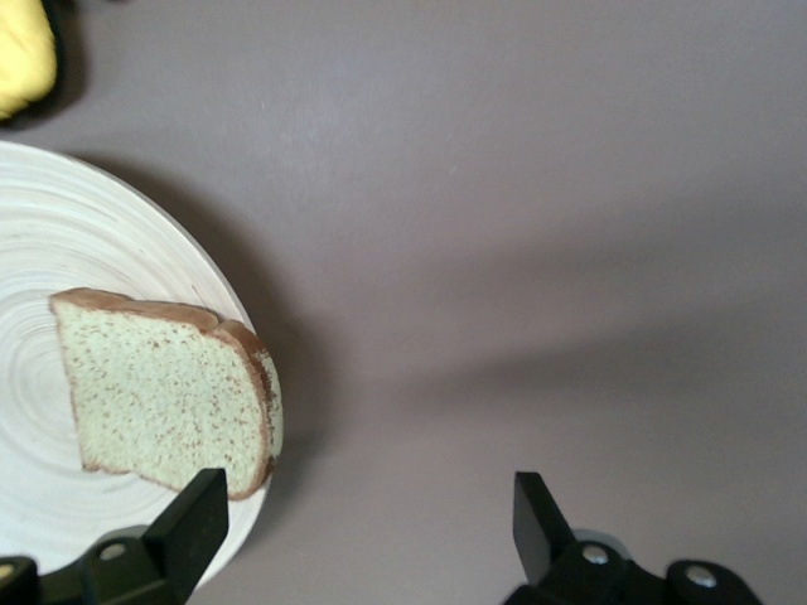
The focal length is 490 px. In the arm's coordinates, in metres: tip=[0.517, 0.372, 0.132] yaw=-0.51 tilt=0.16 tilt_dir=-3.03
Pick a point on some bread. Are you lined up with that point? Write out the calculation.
Bread: pixel (172, 391)
Going straight down, the gripper lands at: (415, 358)
Offset right in the picture ≈ -0.128 m
Offset up in the picture ≈ -0.007 m
Picture right, in the arm's axes = (cos(yaw), sin(yaw)) = (cos(-0.51), sin(-0.51)) = (0.873, -0.488)
Picture up, in the arm's axes = (-sin(yaw), cos(yaw)) = (0.488, 0.873)
Move = offset right × picture right + offset up × picture up = -0.128 × (0.873, -0.488) + (-0.007) × (0.488, 0.873) = (-0.115, 0.056) m
Target = tip + move = (0.517, 0.372) + (-0.115, 0.056) = (0.402, 0.428) m
Distance to move = √((-0.115)² + 0.056²) = 0.128 m
Lined up (within 0.02 m)? 0.128 ≥ 0.02, so no
